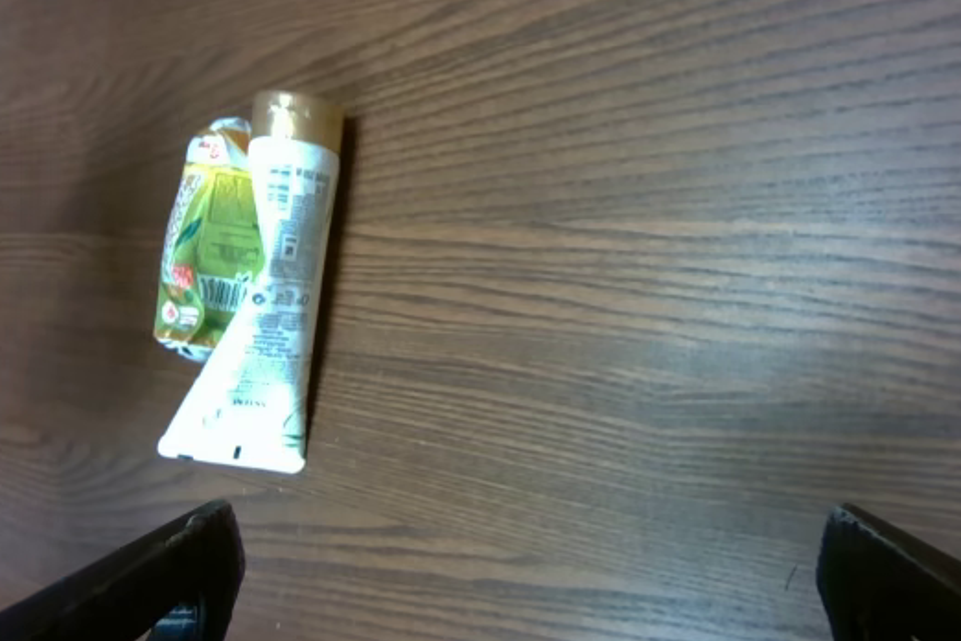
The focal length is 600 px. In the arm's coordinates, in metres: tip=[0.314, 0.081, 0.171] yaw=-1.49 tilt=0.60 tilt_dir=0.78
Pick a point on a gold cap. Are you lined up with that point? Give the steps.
Gold cap: at (301, 116)
Going straight down, the gripper lands at: (697, 404)
Offset right in the picture ≈ -0.197 m
Offset up in the picture ≈ 0.142 m
Picture right, in the arm's axes = (cos(yaw), sin(yaw)) = (cos(-1.49), sin(-1.49)) = (0.081, -0.997)
Picture up, in the arm's axes = (-sin(yaw), cos(yaw)) = (0.997, 0.081)
Move = offset right × picture right + offset up × picture up = -0.197 × (0.081, -0.997) + 0.142 × (0.997, 0.081) = (0.126, 0.208) m
New position = tip + move = (0.314, 0.081) + (0.126, 0.208) = (0.440, 0.289) m
Distance to move = √(0.126² + 0.208²) = 0.243 m
Lined up (within 0.02 m)? 0.243 ≥ 0.02, so no
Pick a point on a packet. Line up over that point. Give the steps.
Packet: at (210, 264)
Going straight down, the gripper lands at: (697, 404)
Offset right in the picture ≈ -0.268 m
Offset up in the picture ≈ 0.068 m
Picture right, in the arm's axes = (cos(yaw), sin(yaw)) = (cos(-1.49), sin(-1.49)) = (0.081, -0.997)
Picture up, in the arm's axes = (-sin(yaw), cos(yaw)) = (0.997, 0.081)
Move = offset right × picture right + offset up × picture up = -0.268 × (0.081, -0.997) + 0.068 × (0.997, 0.081) = (0.046, 0.273) m
New position = tip + move = (0.314, 0.081) + (0.046, 0.273) = (0.360, 0.354) m
Distance to move = √(0.046² + 0.273²) = 0.277 m
Lined up to begin with (within 0.02 m)? 0.277 ≥ 0.02, so no
